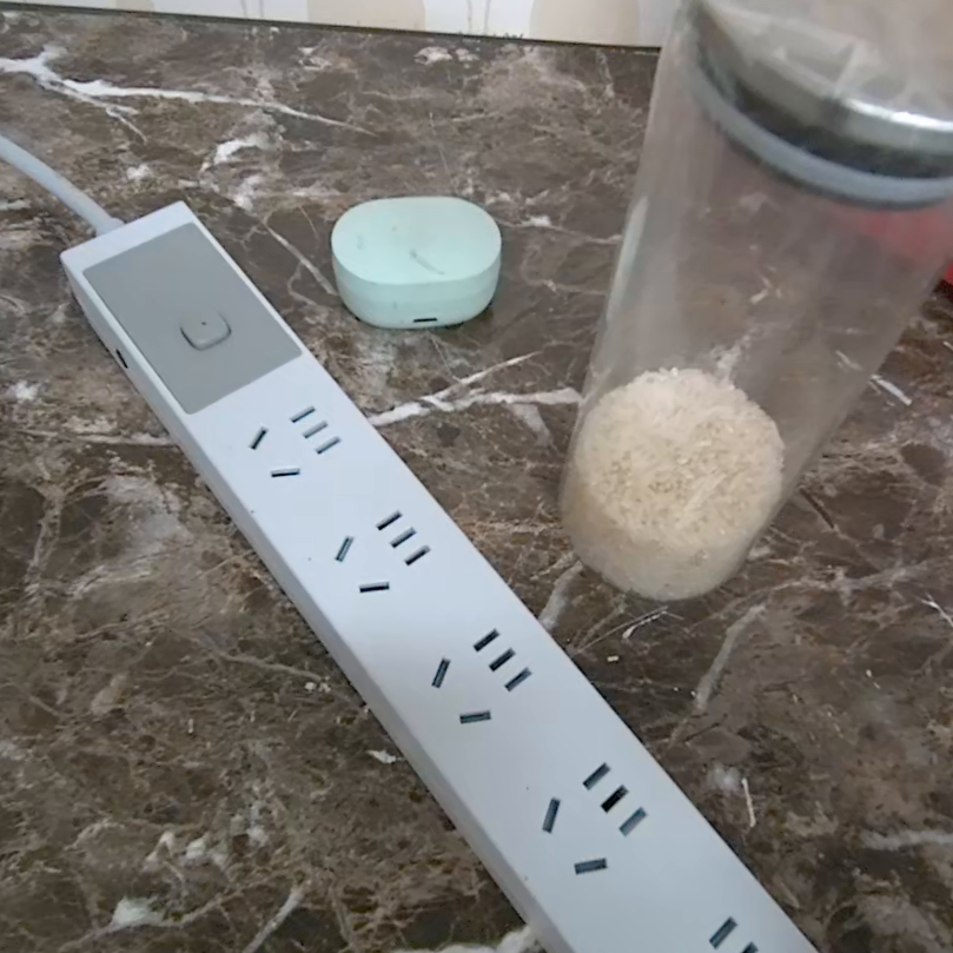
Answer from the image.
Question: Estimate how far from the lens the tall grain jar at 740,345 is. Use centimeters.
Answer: 15.8 centimeters.

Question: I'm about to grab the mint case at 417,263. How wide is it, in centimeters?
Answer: 5.8 centimeters.

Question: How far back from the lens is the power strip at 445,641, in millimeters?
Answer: 202 millimeters.

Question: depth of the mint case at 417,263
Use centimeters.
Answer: 27.0 centimeters.

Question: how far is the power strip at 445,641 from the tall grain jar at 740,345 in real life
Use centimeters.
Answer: 9.7 centimeters.

